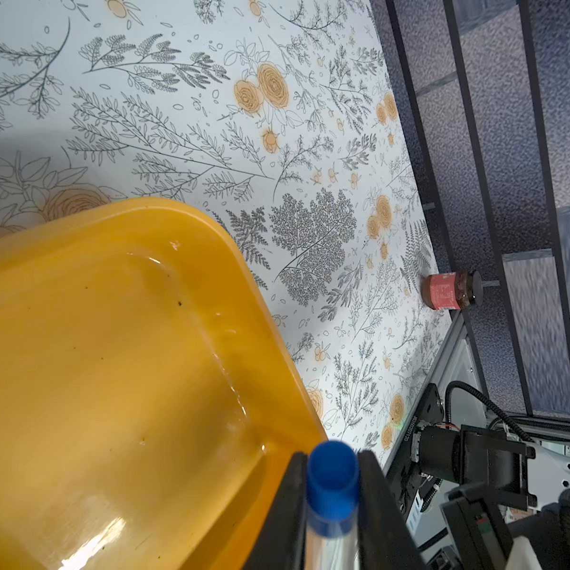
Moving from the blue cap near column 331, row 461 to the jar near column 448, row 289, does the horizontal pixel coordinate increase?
yes
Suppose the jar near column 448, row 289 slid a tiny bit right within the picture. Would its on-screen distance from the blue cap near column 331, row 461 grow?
yes
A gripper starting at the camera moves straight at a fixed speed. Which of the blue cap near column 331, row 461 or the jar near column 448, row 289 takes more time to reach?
the jar
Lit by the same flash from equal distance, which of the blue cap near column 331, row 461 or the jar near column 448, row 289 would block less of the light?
the blue cap
